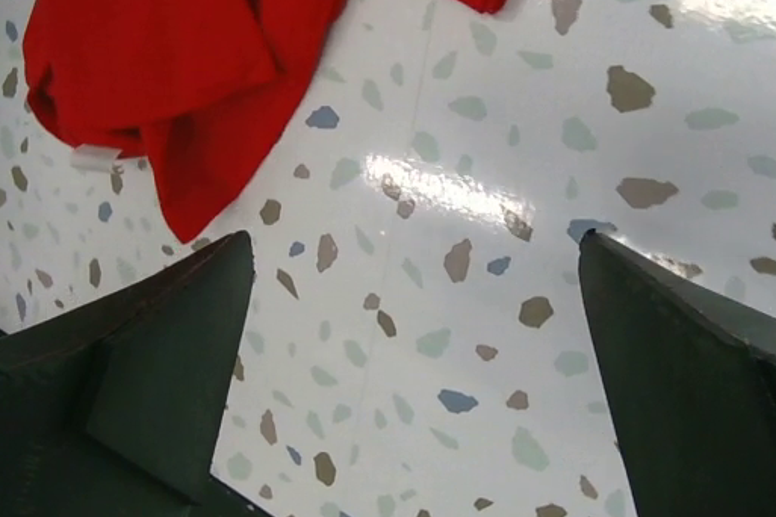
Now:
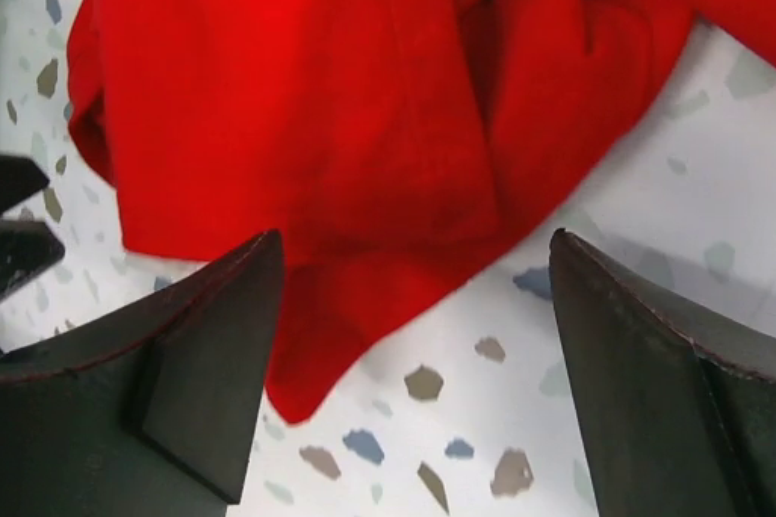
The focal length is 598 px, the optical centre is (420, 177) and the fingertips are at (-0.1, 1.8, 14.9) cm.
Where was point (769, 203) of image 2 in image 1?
[410, 34]
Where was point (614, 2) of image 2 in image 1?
out of view
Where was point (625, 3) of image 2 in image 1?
out of view
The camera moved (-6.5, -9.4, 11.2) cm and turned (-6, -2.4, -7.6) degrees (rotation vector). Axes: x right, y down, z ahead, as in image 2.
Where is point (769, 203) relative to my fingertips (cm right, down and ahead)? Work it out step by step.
Match in image 1: (410, 34)
Lens distortion: small
With the camera's turn undone = (410, 34) rotated by (6, 2.4, 7.6) degrees = (459, -33)
Parallax in x = 459 - 769 = -310 px
Pixels from centre = 459 - 420 = 39 px
Depth = (focal length · move right - pixels from centre · move ahead) / parallax = (598 · (-6.5) - 39 · 11.2) / (-310) = (-3887 - 436.8) / (-310) = -4323.8 / (-310) = 13.9 cm
Right of the camera = (x - centre x) · depth / focal length = (769 - 420) · 13.9 / 598 = 8.1 cm
Down from the camera = (y - centre y) · depth / focal length = (203 - 177) · 13.9 / 598 = 0.6 cm
From the fingertips = (right, down, depth) - fingertips = (8.1, 0.6, 13.9) - (-0.1, 1.8, 14.9) = (8.2, -1.2, -1.0) cm
Is that point where the fingertips would close? no
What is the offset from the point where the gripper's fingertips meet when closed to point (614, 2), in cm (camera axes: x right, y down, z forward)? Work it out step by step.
Match in image 1: out of view, so can't triangulate
Depth by eye ≈ 13.8 cm
Right of the camera = (x - centre x) · depth / focal length = (614 - 420) · 13.8 / 598 = 4.5 cm
Down from the camera = (y - centre y) · depth / focal length = (2 - 177) · 13.8 / 598 = -4.0 cm
From the fingertips = (right, down, depth) - fingertips = (4.5, -4.0, 13.8) - (-0.1, 1.8, 14.9) = (4.6, -5.8, -1.1) cm
Is that point where the fingertips would close? no
